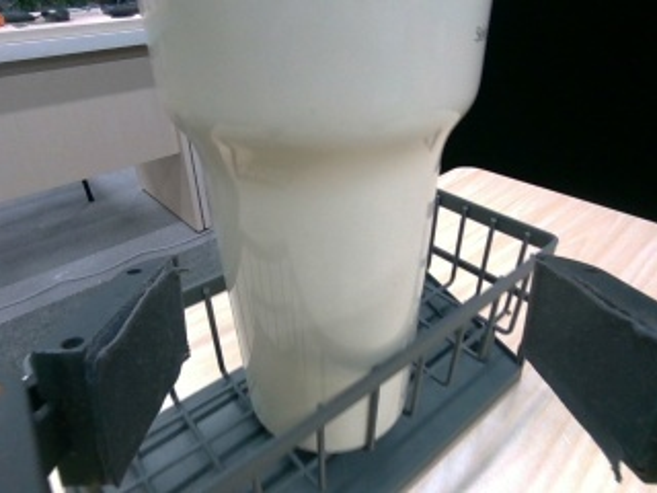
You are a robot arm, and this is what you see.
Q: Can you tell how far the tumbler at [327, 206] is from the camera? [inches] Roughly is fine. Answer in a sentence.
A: Relative to the camera, the tumbler at [327, 206] sits at a depth of 5 inches.
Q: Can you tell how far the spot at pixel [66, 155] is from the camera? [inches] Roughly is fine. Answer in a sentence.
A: Relative to the camera, the spot at pixel [66, 155] sits at a depth of 50 inches.
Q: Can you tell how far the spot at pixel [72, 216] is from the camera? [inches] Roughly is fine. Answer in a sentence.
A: Relative to the camera, the spot at pixel [72, 216] sits at a depth of 69 inches.
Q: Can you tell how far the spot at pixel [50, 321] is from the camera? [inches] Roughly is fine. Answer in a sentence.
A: Relative to the camera, the spot at pixel [50, 321] sits at a depth of 49 inches.
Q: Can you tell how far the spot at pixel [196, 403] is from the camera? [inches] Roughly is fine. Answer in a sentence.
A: Relative to the camera, the spot at pixel [196, 403] sits at a depth of 10 inches.
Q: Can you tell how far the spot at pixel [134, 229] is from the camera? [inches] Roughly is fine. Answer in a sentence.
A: Relative to the camera, the spot at pixel [134, 229] sits at a depth of 66 inches.
